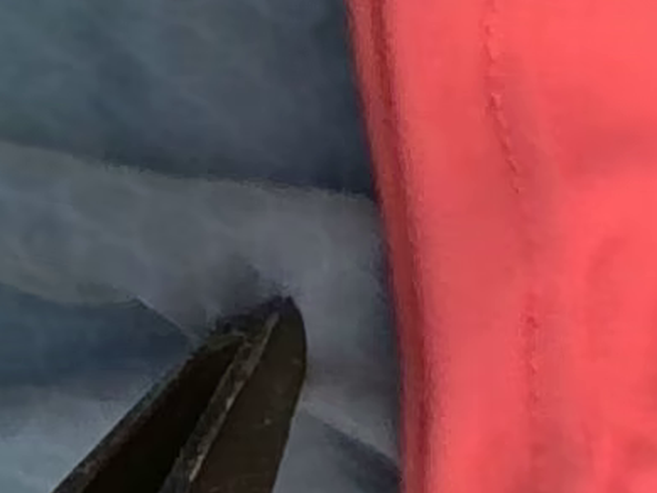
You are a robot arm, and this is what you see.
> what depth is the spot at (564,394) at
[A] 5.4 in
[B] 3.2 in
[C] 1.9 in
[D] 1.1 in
A
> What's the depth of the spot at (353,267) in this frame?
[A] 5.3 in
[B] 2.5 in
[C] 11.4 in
A
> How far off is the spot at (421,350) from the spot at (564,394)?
0.8 in
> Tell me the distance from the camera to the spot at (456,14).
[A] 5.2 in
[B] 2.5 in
A
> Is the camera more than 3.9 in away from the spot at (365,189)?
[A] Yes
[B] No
A
